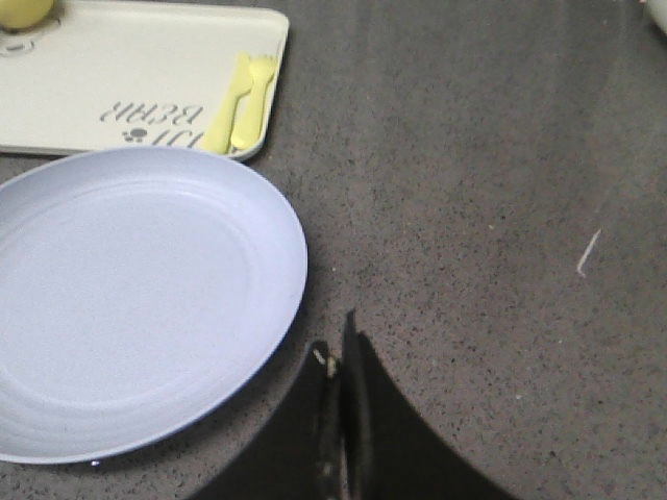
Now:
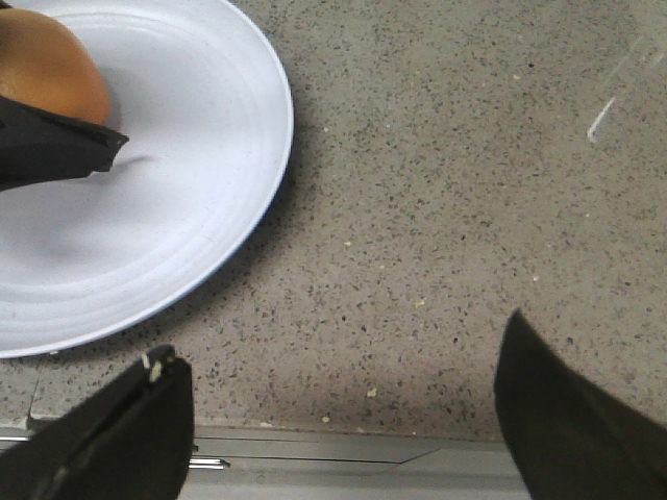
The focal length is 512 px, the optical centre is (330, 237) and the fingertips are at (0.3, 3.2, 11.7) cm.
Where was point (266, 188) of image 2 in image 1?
[284, 318]
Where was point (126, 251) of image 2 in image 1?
[162, 373]
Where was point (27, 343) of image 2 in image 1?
[76, 451]
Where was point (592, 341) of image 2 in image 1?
[572, 454]
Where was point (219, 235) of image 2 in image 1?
[243, 358]
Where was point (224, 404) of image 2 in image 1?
out of view
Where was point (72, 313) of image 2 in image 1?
[114, 427]
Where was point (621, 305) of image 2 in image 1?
[596, 422]
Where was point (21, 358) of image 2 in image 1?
[68, 467]
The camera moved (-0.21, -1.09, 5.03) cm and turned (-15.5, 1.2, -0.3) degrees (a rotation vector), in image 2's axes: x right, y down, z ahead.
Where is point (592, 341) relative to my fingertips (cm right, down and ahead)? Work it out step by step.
Match in image 1: (572, 454)
Lens distortion: small
Without the rotation = (572, 454) rotated by (15.5, -1.2, 0.3) degrees = (542, 304)
Shift in x = 542 - 592 = -50 px
Pixels from centre = 542 - 330 = 212 px
Depth = (focal length × move right - pixels from centre × move ahead) / shift = (512 × (-0.21) - 212 × 5.03) / (-50) = (-107.52 - 1066.36) / (-50) = -1173.88 / (-50) = 23.5 cm
Right of the camera = (x - centre x) × depth / focal length = (592 - 330) × 23.5 / 512 = 12.0 cm
Down from the camera = (y - centre y) × depth / focal length = (341 - 237) × 23.5 / 512 = 4.8 cm
Offset = (right, down, depth) - fingertips = (12.0, 4.8, 23.5) - (0.3, 3.2, 11.7) = (11.7, 1.6, 11.8) cm
Is that point where the fingertips would close? no
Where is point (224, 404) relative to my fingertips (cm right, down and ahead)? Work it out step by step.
Match in image 1: out of view, so can't triangulate
Estimated depth ≈ 21.7 cm
Right of the camera = (x - centre x) × depth / focal length = (224 - 330) × 21.7 / 512 = -4.5 cm
Down from the camera = (y - centre y) × depth / focal length = (404 - 237) × 21.7 / 512 = 7.1 cm
Offset = (right, down, depth) - fingertips = (-4.5, 7.1, 21.7) - (0.3, 3.2, 11.7) = (-4.8, 3.9, 10.0) cm
Is that point where the fingertips would close? no
